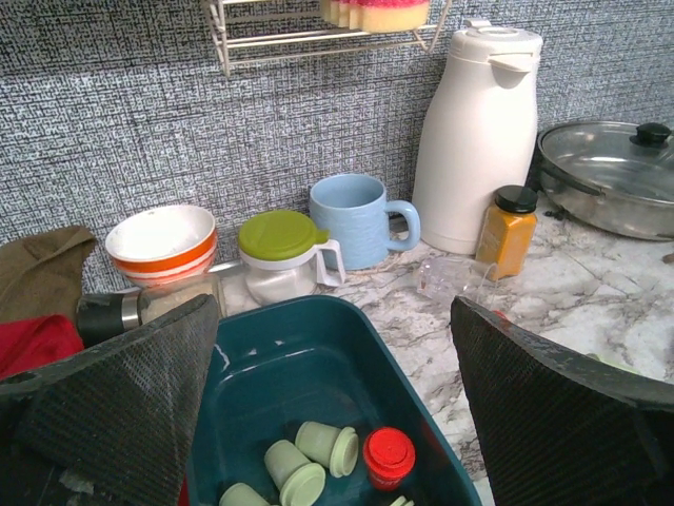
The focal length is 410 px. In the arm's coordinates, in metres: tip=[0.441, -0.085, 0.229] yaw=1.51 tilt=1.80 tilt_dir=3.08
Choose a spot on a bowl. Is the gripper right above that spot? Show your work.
Bowl: at (161, 239)
Spot straight below the gripper: below the image
Offset right in the image ≈ -0.205 m
Offset up in the image ≈ 0.291 m
Image right, in the arm's axes = (cos(yaw), sin(yaw)) = (cos(1.51), sin(1.51)) = (0.061, 0.998)
Image up, in the arm's axes = (-sin(yaw), cos(yaw)) = (-0.998, 0.061)
Move = offset right × image right + offset up × image up = -0.205 × (0.061, 0.998) + 0.291 × (-0.998, 0.061) = (-0.303, -0.187) m
Target = tip + move = (0.441, -0.085) + (-0.303, -0.187) = (0.138, -0.272) m
Distance to move = √((-0.303)² + (-0.187)²) = 0.356 m
Lined up (within 0.02 m)? 0.356 ≥ 0.02, so no
